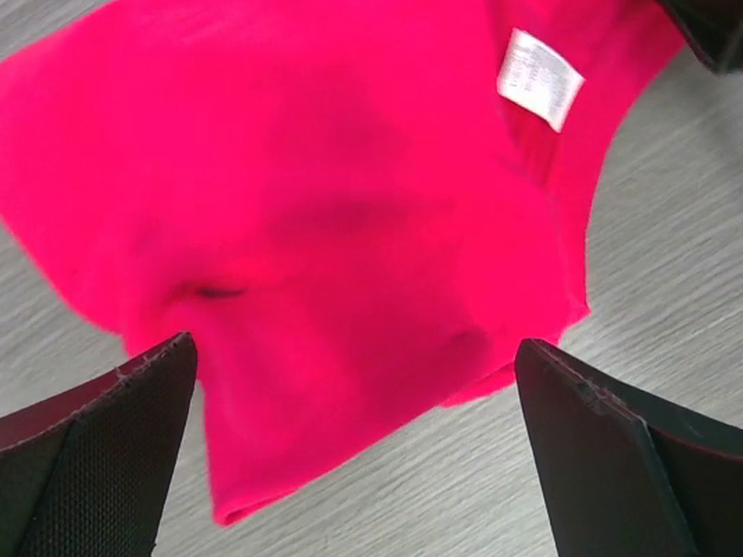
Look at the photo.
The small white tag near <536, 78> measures 1.0 inches across.
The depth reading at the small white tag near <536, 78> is 8.1 inches.
